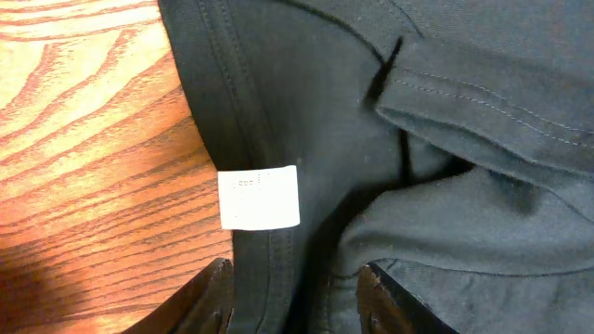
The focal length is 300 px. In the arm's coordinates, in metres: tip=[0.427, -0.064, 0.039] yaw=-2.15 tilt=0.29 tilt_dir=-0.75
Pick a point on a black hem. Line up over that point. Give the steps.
Black hem: at (270, 269)
Spot straight below the gripper: (291, 229)
Error right in the picture ≈ -0.010 m
Error up in the picture ≈ -0.020 m
Picture right, in the arm's axes = (cos(yaw), sin(yaw)) = (cos(-2.15), sin(-2.15)) = (-0.547, -0.837)
Picture up, in the arm's axes = (-sin(yaw), cos(yaw)) = (0.837, -0.547)
Move = error right · picture right + error up · picture up = -0.010 · (-0.547, -0.837) + (-0.020) · (0.837, -0.547) = (-0.011, 0.019) m
New position = tip + move = (0.427, -0.064) + (-0.011, 0.019) = (0.416, -0.045) m
Distance to move = √((-0.011)² + 0.019²) = 0.022 m
Already lined up (within 0.02 m)? 0.022 ≥ 0.02, so no
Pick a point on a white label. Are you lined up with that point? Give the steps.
White label: at (259, 197)
Spot straight below the gripper: (291, 229)
Error right in the picture ≈ -0.014 m
Error up in the picture ≈ 0.015 m
Picture right, in the arm's axes = (cos(yaw), sin(yaw)) = (cos(-2.15), sin(-2.15)) = (-0.547, -0.837)
Picture up, in the arm's axes = (-sin(yaw), cos(yaw)) = (0.837, -0.547)
Move = error right · picture right + error up · picture up = -0.014 · (-0.547, -0.837) + 0.015 · (0.837, -0.547) = (0.020, 0.004) m
New position = tip + move = (0.427, -0.064) + (0.020, 0.004) = (0.447, -0.060) m
Distance to move = √(0.020² + 0.004²) = 0.02040 m
Lined up (within 0.02 m)? 0.02040 ≥ 0.02, so no
